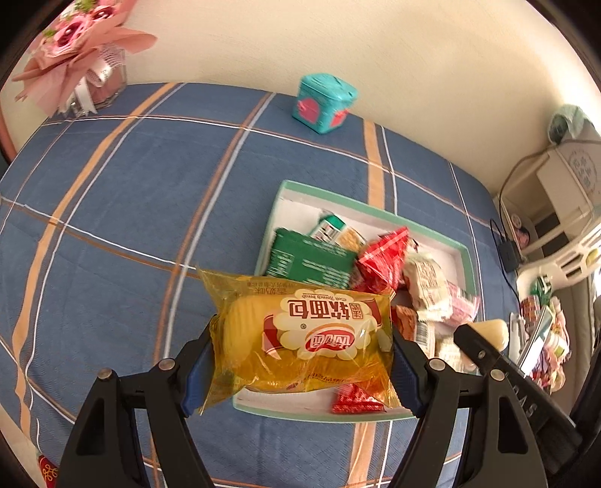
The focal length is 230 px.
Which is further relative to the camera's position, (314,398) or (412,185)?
(412,185)

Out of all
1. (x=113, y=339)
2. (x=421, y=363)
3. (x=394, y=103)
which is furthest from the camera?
(x=394, y=103)

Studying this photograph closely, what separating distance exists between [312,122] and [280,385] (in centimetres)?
37.5

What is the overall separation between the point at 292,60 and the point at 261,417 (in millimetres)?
565

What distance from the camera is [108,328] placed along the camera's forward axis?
16.2cm

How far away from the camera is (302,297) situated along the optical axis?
0.09 metres

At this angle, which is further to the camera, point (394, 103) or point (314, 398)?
point (394, 103)

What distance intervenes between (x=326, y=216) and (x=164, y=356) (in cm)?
21.6

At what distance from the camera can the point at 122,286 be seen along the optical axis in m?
0.18

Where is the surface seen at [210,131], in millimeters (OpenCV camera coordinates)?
(-132, -189, 288)

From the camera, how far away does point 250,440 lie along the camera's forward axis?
15.8cm

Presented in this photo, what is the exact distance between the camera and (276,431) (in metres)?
0.17

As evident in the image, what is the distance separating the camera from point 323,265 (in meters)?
0.19

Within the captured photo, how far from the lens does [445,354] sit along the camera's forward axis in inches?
8.51

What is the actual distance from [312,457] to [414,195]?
1.264ft

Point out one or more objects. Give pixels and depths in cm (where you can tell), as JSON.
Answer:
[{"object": "pink bouquet", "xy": [78, 49]}, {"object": "green-rimmed snack tray", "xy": [465, 259], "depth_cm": 28.8}, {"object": "yellow bread packet", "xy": [300, 333], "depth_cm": 8.0}, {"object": "blue plaid tablecloth", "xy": [124, 210], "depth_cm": 21.3}, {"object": "teal toy box", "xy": [322, 103], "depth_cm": 29.1}]

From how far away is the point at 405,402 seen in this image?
6.6 cm

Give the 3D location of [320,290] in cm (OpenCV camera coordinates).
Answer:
(0.9, 1.3, 9.4)
